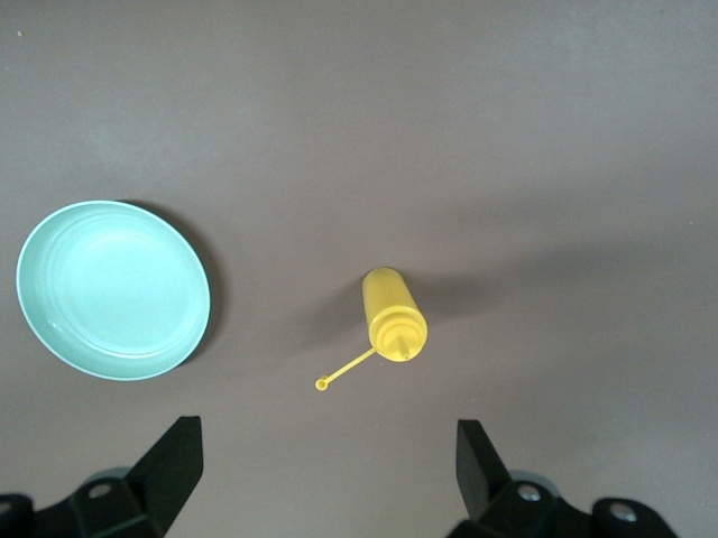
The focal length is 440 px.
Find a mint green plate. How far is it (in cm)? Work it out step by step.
Position in the image: (113, 288)
Edge pixels: (17, 290), (208, 290)
Size in pixels = 208 - 17 = 191 px
Actual size ≈ 19.8 cm
Distance = focal length * actual size / size in pixels = 440 * 19.8 / 191 = 45.6 cm
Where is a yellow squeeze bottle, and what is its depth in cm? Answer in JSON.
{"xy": [397, 327], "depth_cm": 34.3}
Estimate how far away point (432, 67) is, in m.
0.431
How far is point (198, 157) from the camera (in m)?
0.448
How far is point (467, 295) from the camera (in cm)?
49.0
